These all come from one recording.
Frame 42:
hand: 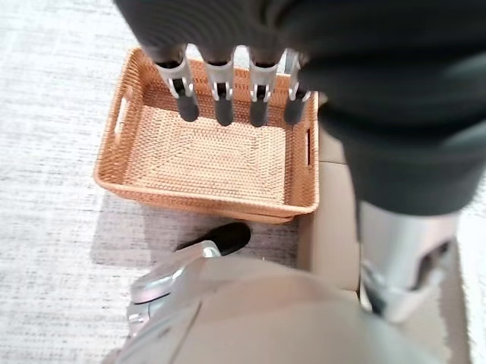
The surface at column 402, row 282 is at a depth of 6.4 cm.
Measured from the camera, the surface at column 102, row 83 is 62.6 cm away.
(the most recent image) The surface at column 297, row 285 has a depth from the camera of 14.4 cm.
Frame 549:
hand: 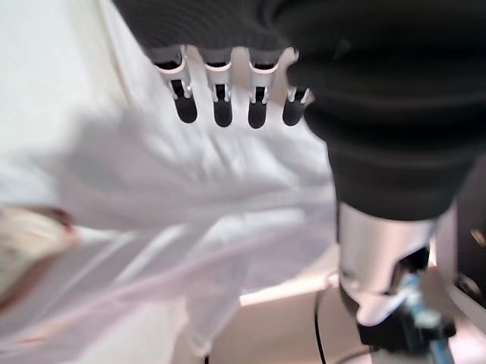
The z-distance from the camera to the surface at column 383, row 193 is 7.3 cm.
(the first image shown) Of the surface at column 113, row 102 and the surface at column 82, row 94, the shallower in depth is the surface at column 113, row 102.
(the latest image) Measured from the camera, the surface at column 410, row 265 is 9.6 cm away.
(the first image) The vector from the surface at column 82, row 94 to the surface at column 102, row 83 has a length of 5.7 cm.
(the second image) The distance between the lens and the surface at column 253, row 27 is 6.5 cm.
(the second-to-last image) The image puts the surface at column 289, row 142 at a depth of 61.0 cm.
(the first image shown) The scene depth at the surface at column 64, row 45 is 64.1 cm.
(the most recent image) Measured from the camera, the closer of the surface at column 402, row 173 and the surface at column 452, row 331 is the surface at column 402, row 173.
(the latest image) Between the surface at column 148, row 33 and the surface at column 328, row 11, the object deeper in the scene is the surface at column 148, row 33.
